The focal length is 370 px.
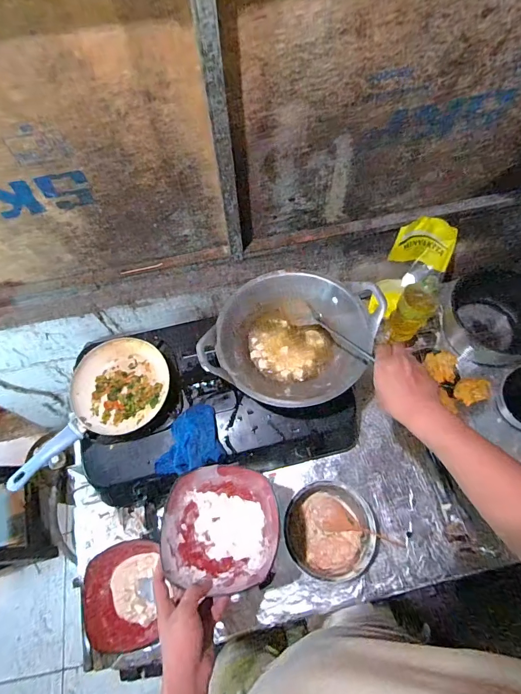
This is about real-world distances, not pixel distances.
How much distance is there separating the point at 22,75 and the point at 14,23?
6.6 cm

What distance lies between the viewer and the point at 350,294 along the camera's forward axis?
78.5cm

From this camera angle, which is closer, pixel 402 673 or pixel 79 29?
pixel 402 673

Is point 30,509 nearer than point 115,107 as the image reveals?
No

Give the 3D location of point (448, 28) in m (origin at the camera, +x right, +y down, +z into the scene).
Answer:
(0.288, -0.488, 0.571)

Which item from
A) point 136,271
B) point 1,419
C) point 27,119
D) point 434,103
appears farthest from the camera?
point 1,419

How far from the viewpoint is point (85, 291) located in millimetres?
934

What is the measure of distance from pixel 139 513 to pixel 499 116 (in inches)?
43.91

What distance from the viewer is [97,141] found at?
0.63 m

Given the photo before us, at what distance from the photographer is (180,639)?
0.46 m

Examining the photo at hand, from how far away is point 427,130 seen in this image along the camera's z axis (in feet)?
2.38

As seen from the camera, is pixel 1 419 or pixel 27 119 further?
pixel 1 419

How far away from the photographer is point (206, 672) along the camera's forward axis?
0.47 meters

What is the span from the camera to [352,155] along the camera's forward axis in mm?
750

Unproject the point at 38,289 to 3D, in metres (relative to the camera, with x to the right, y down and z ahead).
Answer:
(-0.552, -0.142, 0.927)

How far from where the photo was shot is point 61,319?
94.1cm

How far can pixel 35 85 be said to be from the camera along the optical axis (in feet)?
1.78

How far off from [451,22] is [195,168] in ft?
1.51

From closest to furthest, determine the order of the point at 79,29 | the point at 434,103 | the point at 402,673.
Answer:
the point at 402,673 < the point at 79,29 < the point at 434,103

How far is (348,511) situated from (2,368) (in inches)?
39.69

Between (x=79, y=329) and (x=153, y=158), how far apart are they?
510mm

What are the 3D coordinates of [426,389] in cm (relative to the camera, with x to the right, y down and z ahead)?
(22.3, 5.7, 50.0)

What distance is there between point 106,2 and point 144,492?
0.81 meters
